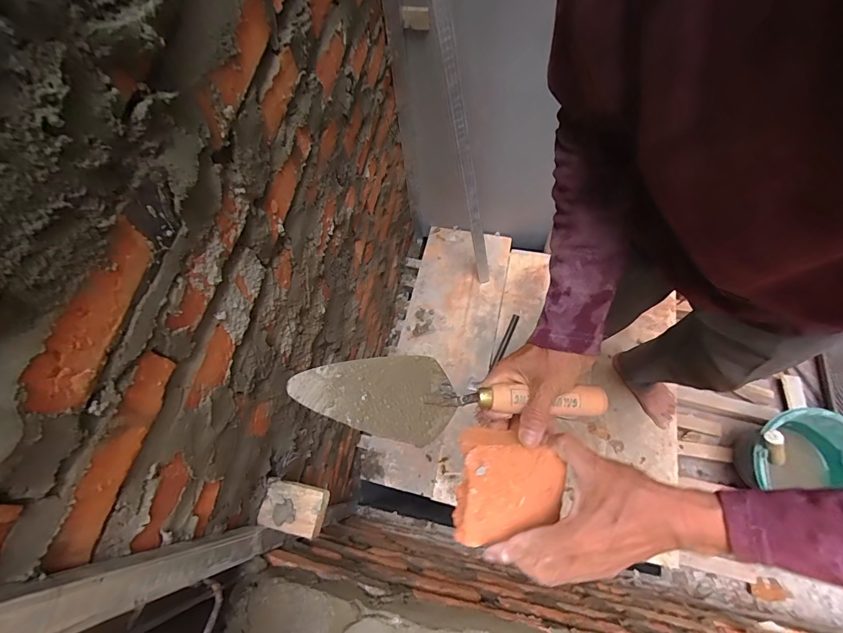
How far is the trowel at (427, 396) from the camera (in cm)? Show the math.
Opposite edges: (321, 367), (594, 416)
Physical span: about 29.0 cm
Span in the image = sqrt((594 - 321)^2 + (416 - 367)^2) = 277 px
Focal length: about 380 px
Depth = focal length * physical span / span in the image = 380 * 29.0 / 277 = 39.8 cm
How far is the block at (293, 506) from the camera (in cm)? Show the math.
Opposite edges: (262, 500), (325, 516)
Physical span: about 9.0 cm
Span in the image = sqrt((325 - 262)^2 + (516 - 500)^2) = 65 px
Depth = focal length * physical span / span in the image = 380 * 9.0 / 65 = 52.6 cm
